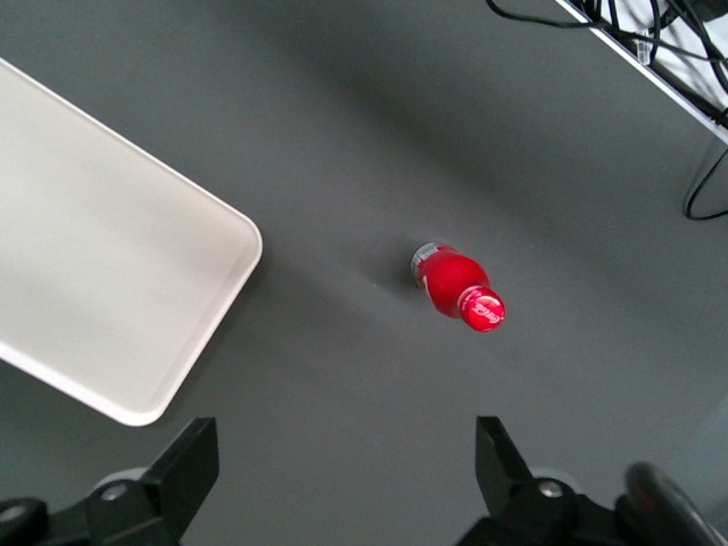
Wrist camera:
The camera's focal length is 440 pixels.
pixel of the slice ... no slice in view
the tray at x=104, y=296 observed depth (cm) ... 45.4
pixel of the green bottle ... not in frame
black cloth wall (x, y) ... not found
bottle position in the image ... x=457, y=286
